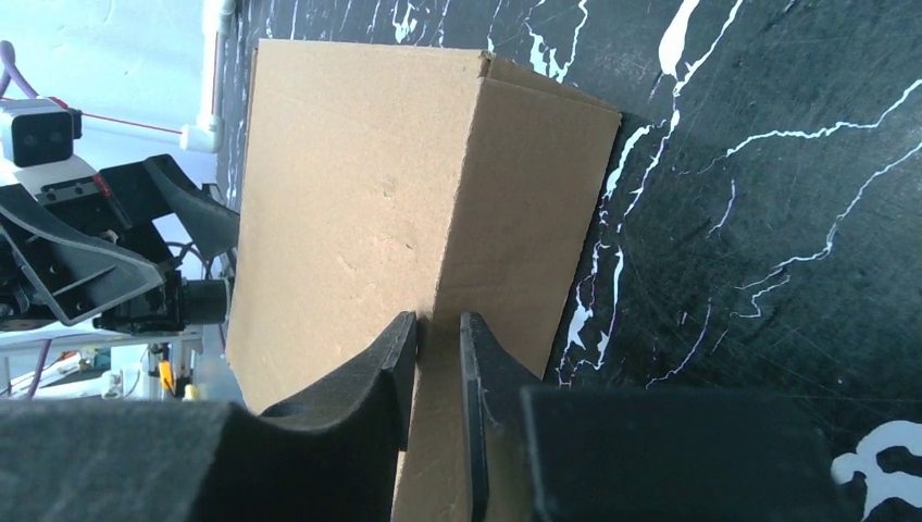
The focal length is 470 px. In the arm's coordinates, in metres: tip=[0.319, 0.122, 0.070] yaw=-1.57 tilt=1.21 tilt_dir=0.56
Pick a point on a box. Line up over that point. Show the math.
Box: pixel (427, 154)
Where the gripper would land: (519, 316)
Gap right in the image ≈ 0.005 m (measured in the arm's xy plane; from this camera angle, the point appears left of the landing spot)
Gap up in the image ≈ 0.051 m
Image right, in the arm's axes = (cos(yaw), sin(yaw)) = (cos(-1.57), sin(-1.57)) = (0.001, -1.000)
Image up, in the arm's axes = (-sin(yaw), cos(yaw)) = (1.000, 0.001)
Move = gap right × image right + gap up × image up = 0.005 × (0.001, -1.000) + 0.051 × (1.000, 0.001) = (0.051, -0.005) m
Target = tip + move = (0.319, 0.122) + (0.051, -0.005) = (0.370, 0.117) m
Distance to move = √(0.051² + (-0.005)²) = 0.051 m
Lined up already (within 0.02 m)? 0.051 ≥ 0.02, so no
